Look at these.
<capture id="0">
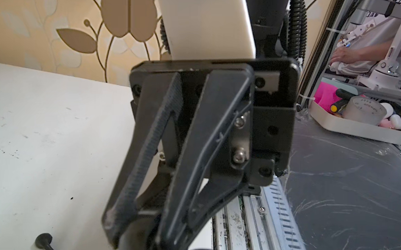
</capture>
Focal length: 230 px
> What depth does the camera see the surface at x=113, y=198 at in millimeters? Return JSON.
{"result_mm": 83}
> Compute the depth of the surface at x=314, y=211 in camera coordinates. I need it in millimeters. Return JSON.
{"result_mm": 377}
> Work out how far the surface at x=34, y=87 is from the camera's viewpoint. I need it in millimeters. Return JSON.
{"result_mm": 566}
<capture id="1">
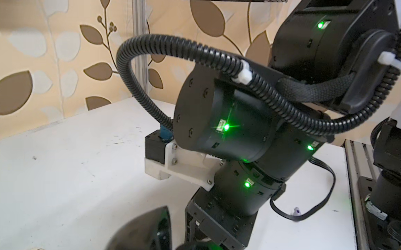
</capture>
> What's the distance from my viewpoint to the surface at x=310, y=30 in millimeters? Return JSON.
{"result_mm": 183}
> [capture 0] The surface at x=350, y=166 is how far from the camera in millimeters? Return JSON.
{"result_mm": 518}
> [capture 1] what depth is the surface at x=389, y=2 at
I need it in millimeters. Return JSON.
{"result_mm": 162}
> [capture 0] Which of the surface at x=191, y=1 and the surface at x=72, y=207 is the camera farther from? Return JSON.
{"result": "surface at x=72, y=207"}
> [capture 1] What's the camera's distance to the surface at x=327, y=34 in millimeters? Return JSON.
{"result_mm": 168}
